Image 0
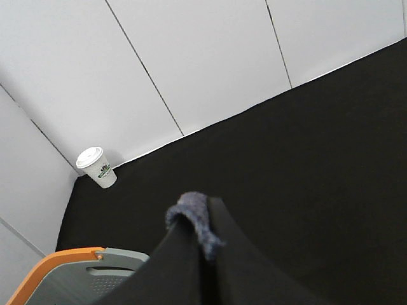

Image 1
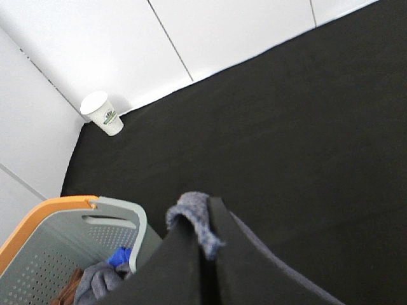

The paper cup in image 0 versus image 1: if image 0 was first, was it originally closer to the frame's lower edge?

Yes

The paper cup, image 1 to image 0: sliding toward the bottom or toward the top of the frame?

Toward the bottom

